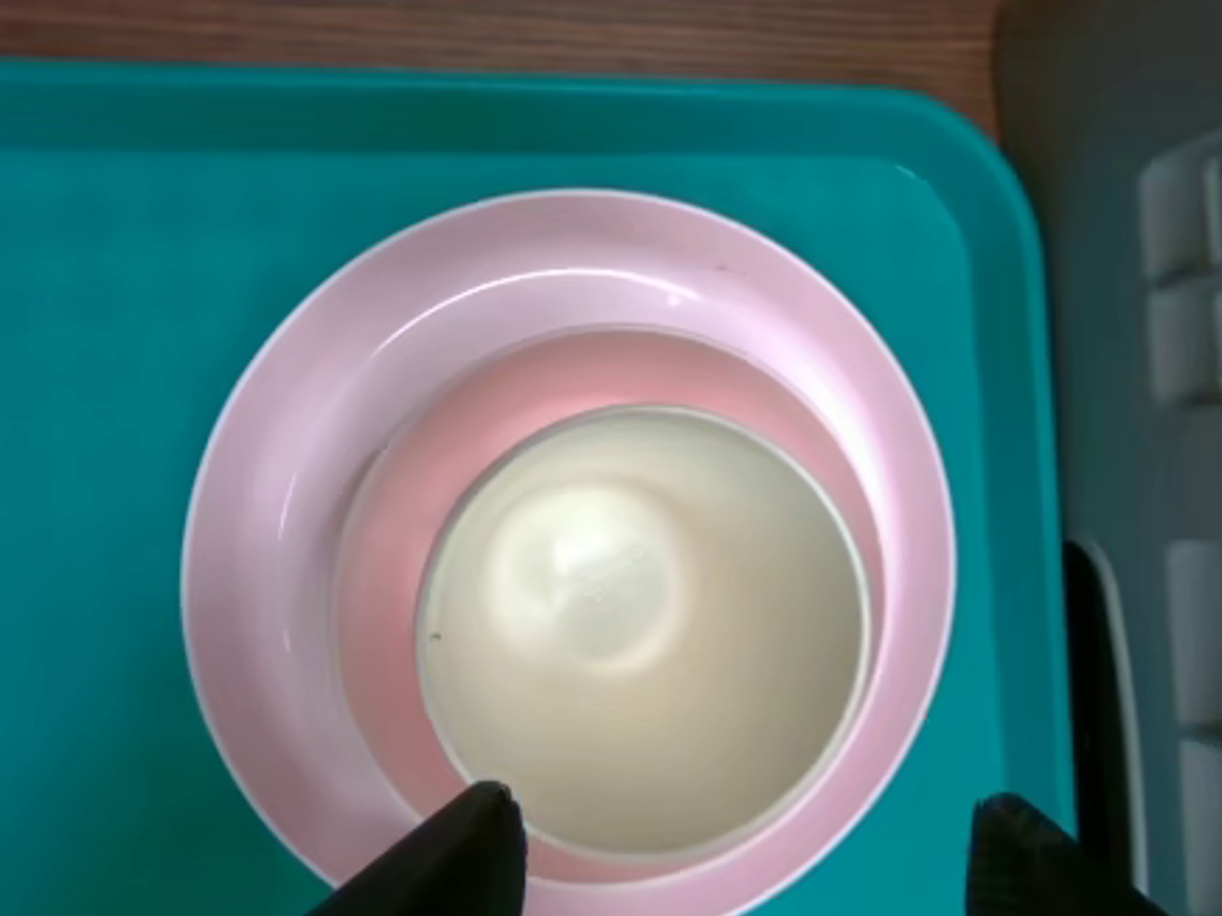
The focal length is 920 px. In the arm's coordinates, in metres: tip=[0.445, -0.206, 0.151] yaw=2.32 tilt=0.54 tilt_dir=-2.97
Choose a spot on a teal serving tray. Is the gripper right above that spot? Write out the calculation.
Teal serving tray: pixel (108, 212)
Spot straight below the gripper: (567, 630)
Offset right in the picture ≈ -0.104 m
Offset up in the picture ≈ 0.098 m
Picture right, in the arm's axes = (cos(yaw), sin(yaw)) = (cos(2.32), sin(2.32)) = (-0.681, 0.732)
Picture up, in the arm's axes = (-sin(yaw), cos(yaw)) = (-0.732, -0.681)
Move = offset right × picture right + offset up × picture up = -0.104 × (-0.681, 0.732) + 0.098 × (-0.732, -0.681) = (-0.001, -0.143) m
New position = tip + move = (0.445, -0.206) + (-0.001, -0.143) = (0.444, -0.349) m
Length of the move = √((-0.001)² + (-0.143)²) = 0.143 m
Lined up (within 0.02 m)? 0.143 ≥ 0.02, so no
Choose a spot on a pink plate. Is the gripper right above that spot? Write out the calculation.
Pink plate: pixel (563, 262)
Spot straight below the gripper: (567, 630)
Offset right in the picture ≈ -0.003 m
Offset up in the picture ≈ 0.092 m
Picture right, in the arm's axes = (cos(yaw), sin(yaw)) = (cos(2.32), sin(2.32)) = (-0.681, 0.732)
Picture up, in the arm's axes = (-sin(yaw), cos(yaw)) = (-0.732, -0.681)
Move = offset right × picture right + offset up × picture up = -0.003 × (-0.681, 0.732) + 0.092 × (-0.732, -0.681) = (-0.065, -0.065) m
New position = tip + move = (0.445, -0.206) + (-0.065, -0.065) = (0.380, -0.271) m
Length of the move = √((-0.065)² + (-0.065)²) = 0.092 m
Lined up (within 0.02 m)? 0.092 ≥ 0.02, so no
